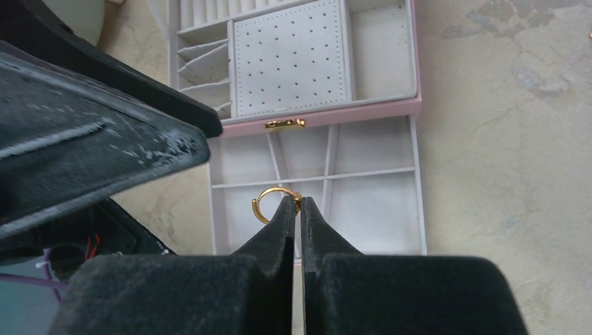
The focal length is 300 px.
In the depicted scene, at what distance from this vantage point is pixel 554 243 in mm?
259

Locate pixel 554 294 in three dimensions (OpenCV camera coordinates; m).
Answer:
(0.218, 0.105, 0.258)

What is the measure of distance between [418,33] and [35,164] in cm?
32.0

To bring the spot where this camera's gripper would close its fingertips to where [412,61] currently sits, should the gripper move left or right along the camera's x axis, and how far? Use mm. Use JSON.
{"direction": "right", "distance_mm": 84}

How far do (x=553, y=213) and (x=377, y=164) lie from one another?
156mm

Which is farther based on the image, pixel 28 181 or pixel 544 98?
pixel 544 98

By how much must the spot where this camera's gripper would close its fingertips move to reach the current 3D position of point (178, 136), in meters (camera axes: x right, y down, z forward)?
(-0.042, -0.028, -0.042)

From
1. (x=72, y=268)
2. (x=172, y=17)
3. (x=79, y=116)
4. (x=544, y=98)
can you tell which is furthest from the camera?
(x=72, y=268)

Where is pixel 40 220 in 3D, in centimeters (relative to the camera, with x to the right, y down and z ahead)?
(-8.6, 1.6, 9.9)

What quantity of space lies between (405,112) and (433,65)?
8.3 cm

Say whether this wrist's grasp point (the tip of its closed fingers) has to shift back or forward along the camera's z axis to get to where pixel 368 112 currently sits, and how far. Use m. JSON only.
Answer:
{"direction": "forward", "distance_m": 0.099}

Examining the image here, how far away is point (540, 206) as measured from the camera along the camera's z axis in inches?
10.37

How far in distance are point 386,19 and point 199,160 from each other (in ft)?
0.775

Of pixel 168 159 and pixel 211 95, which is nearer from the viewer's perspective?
pixel 168 159

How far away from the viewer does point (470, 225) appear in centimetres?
28.0

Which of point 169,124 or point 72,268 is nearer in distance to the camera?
point 169,124

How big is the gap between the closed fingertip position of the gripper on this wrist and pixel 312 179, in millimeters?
149

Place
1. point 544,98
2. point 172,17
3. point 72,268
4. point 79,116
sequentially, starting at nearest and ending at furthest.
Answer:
point 79,116 → point 544,98 → point 172,17 → point 72,268

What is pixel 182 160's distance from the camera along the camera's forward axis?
0.361 feet

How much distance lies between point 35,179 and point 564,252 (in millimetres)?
358

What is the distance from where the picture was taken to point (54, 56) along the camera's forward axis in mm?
127

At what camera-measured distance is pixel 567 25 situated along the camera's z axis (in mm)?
263

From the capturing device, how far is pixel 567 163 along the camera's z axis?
0.259 metres

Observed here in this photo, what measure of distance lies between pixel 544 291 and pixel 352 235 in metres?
0.171

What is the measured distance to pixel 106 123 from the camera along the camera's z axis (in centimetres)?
10.0

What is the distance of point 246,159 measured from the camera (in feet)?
1.137

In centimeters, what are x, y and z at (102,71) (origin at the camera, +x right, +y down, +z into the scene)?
(-8.7, -4.4, 13.1)
